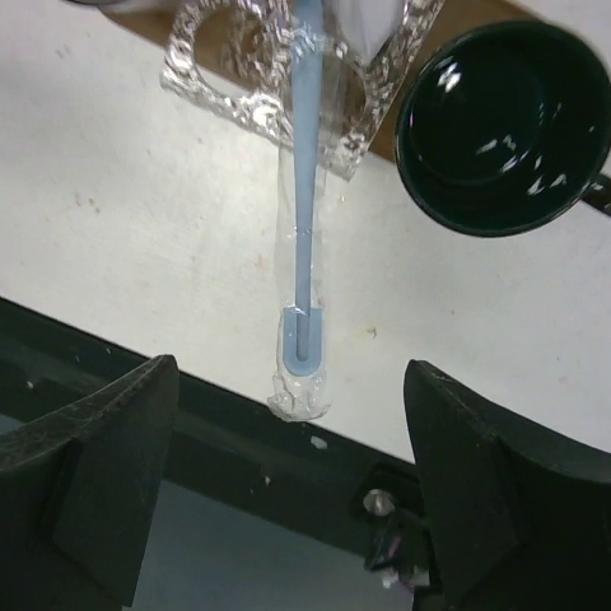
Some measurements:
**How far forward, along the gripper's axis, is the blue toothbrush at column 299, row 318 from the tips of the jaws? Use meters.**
0.043 m.

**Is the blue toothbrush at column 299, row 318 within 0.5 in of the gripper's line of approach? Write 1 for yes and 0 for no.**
0

